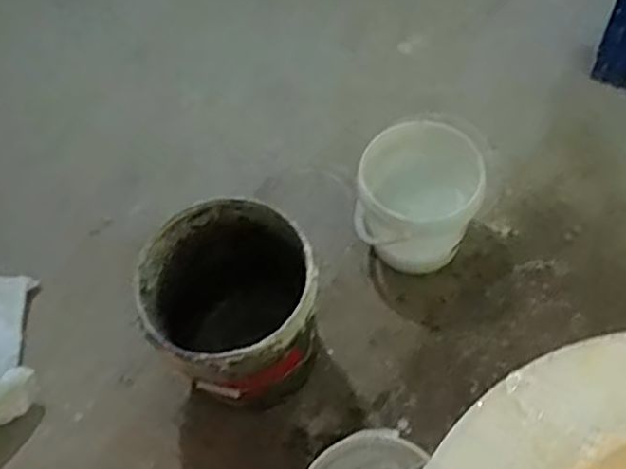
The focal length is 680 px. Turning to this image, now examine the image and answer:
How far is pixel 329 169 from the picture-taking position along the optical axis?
184.6cm

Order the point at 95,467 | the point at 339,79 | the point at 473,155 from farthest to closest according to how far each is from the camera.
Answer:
the point at 339,79, the point at 95,467, the point at 473,155

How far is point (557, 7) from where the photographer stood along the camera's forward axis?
2.155 meters

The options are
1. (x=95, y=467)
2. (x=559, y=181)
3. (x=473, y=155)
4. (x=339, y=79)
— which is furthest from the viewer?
(x=339, y=79)

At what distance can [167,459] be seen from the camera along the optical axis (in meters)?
1.486

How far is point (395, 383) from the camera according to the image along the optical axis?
57.88 inches

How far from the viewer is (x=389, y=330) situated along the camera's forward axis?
1522 millimetres

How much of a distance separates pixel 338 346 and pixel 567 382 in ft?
3.314

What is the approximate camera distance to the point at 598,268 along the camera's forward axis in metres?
1.578

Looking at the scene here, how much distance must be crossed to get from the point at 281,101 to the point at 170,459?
1006 millimetres

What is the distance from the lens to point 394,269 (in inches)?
60.84

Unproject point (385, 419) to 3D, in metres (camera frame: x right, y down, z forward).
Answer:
(0.155, 0.395, 1.443)

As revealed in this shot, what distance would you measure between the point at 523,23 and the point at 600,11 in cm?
25.0

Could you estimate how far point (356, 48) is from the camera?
191.7cm

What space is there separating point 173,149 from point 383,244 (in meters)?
0.674

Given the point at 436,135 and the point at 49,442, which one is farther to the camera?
the point at 49,442

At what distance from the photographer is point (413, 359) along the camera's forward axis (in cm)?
148.2

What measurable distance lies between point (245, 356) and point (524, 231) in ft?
2.790

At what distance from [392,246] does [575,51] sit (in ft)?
3.210

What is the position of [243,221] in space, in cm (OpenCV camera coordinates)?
(-13.7, -2.6, 134.3)

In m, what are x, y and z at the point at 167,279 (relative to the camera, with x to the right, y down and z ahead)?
(-0.287, 0.090, 1.353)

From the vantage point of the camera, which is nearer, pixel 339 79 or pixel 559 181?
pixel 559 181
